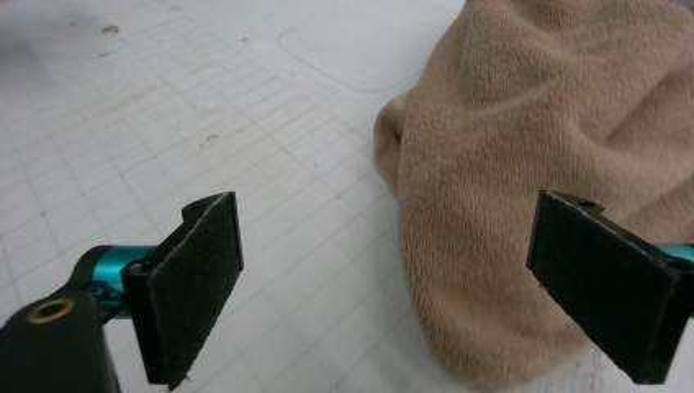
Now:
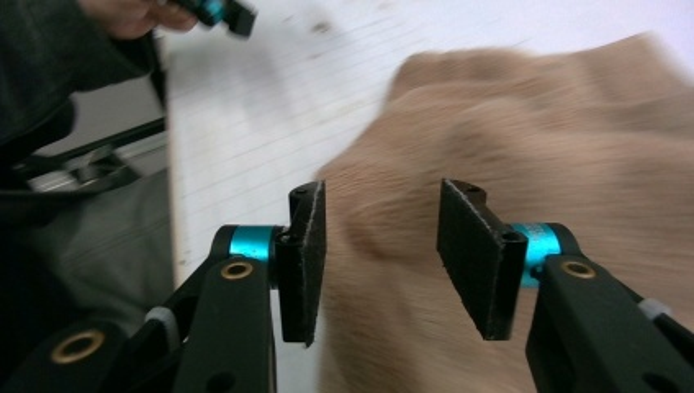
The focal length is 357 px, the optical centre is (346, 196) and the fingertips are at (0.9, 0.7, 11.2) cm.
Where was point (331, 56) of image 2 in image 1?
[122, 53]
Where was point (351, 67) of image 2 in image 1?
[141, 61]
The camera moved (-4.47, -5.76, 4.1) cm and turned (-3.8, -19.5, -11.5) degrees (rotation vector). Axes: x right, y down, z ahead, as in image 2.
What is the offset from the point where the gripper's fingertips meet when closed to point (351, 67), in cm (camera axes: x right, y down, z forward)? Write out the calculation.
Same point in image 1: (141, 61)
Lens distortion: small
With the camera's turn undone = (141, 61) rotated by (3.8, 19.5, 11.5) degrees = (306, 26)
Shift in x = 306 - 351 = -45 px
Pixels from centre = 306 - 346 = -40 px
Depth = (focal length × move right - pixels from centre × move ahead) / shift = (357 × (-4.47) - (-40) × 4.1) / (-45) = (-1595.79 - (-164)) / (-45) = -1431.79 / (-45) = 31.8 cm
Right of the camera = (x - centre x) × depth / focal length = (351 - 346) × 31.8 / 357 = 0.4 cm
Down from the camera = (y - centre y) × depth / focal length = (67 - 196) × 31.8 / 357 = -11.5 cm
From the fingertips = (right, down, depth) - fingertips = (0.4, -11.5, 31.8) - (0.9, 0.7, 11.2) = (-0.5, -12.2, 20.6) cm
Between the fingers? no
